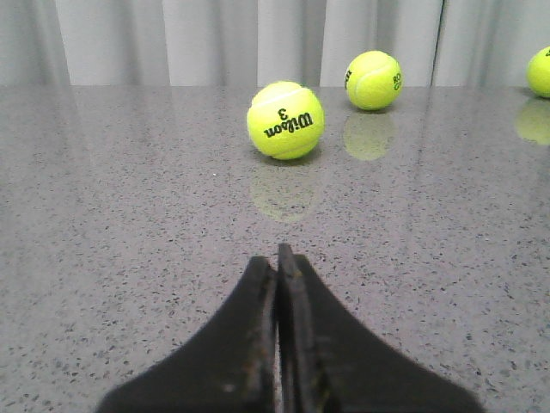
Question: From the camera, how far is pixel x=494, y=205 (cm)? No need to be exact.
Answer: 31

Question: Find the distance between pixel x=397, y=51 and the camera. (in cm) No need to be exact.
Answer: 62

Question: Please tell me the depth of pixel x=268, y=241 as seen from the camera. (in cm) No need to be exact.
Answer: 27

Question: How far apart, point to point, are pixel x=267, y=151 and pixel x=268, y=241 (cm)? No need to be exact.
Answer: 12

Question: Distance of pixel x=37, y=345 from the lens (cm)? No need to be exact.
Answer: 20

